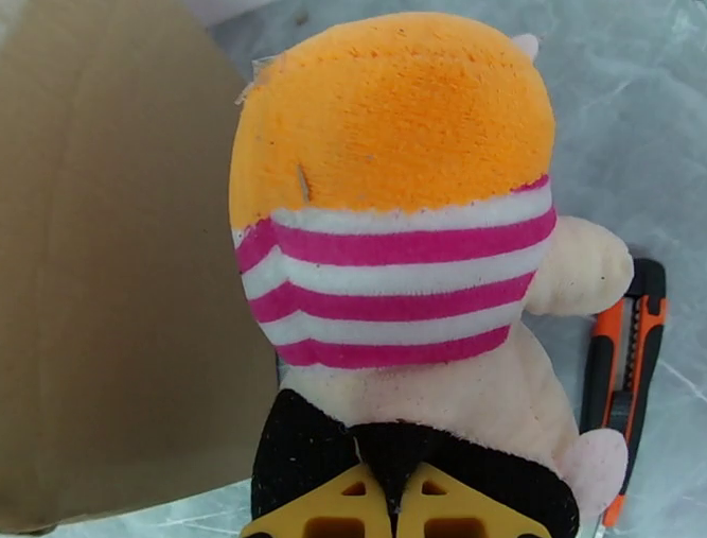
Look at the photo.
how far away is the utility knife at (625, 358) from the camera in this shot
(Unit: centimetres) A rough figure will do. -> 19 centimetres
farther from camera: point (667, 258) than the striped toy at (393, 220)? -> Yes
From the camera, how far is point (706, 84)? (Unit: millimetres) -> 220 millimetres
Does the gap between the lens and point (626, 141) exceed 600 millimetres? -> No
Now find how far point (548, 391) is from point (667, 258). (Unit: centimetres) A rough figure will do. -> 18 centimetres
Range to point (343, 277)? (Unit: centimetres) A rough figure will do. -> 8 centimetres
